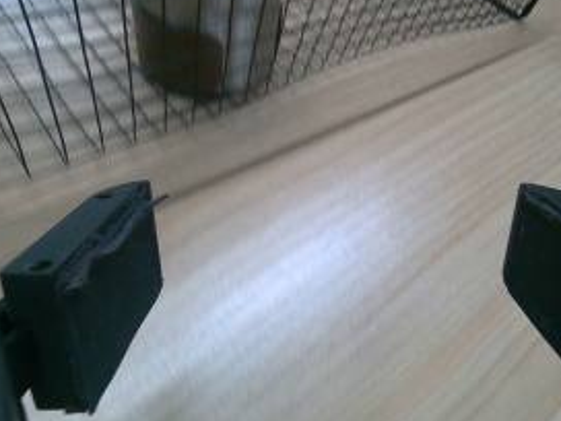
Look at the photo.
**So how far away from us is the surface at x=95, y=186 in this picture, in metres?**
0.181

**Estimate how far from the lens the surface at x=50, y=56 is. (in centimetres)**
21.7

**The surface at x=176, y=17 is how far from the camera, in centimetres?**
18.4

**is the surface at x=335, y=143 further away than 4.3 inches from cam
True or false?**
true

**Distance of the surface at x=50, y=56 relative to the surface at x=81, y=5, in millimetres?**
47

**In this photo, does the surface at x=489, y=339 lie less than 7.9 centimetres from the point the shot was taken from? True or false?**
false

